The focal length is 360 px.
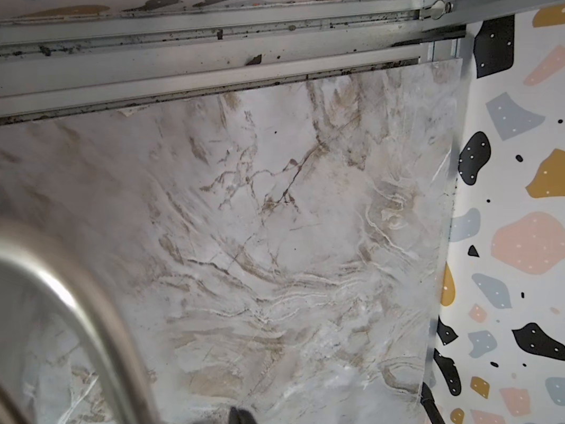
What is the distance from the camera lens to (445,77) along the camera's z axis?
0.360 meters

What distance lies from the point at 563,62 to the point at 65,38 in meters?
0.379

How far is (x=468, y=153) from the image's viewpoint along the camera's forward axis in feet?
1.378

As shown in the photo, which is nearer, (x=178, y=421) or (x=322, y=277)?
(x=178, y=421)

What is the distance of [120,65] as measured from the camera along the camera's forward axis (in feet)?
0.745

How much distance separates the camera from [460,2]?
356 mm

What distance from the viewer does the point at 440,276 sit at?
451 millimetres

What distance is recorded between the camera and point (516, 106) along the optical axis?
381 mm

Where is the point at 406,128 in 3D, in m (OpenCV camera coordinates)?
(0.101, -0.067, 0.352)

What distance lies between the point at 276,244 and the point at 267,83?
0.116m

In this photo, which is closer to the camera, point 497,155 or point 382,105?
point 382,105

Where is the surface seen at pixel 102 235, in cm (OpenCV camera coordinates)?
(-11.8, 1.5, 21.3)

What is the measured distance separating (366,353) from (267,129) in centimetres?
25.0

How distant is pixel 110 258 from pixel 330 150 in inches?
7.48

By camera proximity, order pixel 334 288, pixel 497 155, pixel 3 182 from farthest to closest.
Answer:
pixel 497 155, pixel 334 288, pixel 3 182

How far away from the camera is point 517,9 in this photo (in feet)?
1.122

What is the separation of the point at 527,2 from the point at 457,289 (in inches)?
10.33

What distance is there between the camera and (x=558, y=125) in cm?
36.1

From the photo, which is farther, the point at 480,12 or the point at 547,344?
the point at 547,344

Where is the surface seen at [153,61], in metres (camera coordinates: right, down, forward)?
(-0.092, -0.099, 0.239)

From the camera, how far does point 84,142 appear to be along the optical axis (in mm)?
196

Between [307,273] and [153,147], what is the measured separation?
0.170 meters

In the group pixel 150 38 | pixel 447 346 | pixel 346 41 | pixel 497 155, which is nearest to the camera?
pixel 150 38
